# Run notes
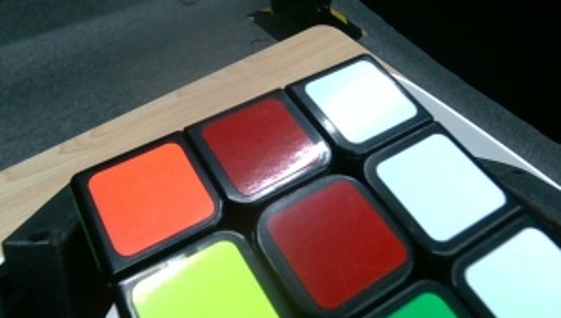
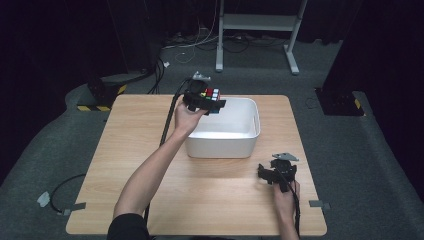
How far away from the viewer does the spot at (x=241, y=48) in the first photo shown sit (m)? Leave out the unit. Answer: 1.46
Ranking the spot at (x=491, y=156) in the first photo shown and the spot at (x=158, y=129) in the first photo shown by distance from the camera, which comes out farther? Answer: spot at (x=158, y=129) in the first photo shown
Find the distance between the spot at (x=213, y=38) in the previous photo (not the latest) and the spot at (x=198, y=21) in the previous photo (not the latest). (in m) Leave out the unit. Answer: 0.12
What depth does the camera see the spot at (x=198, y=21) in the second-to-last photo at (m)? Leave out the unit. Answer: 1.52
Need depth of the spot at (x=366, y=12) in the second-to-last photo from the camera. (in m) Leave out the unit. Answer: 1.81
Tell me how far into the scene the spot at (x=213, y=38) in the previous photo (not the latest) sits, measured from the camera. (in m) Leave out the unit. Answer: 1.47
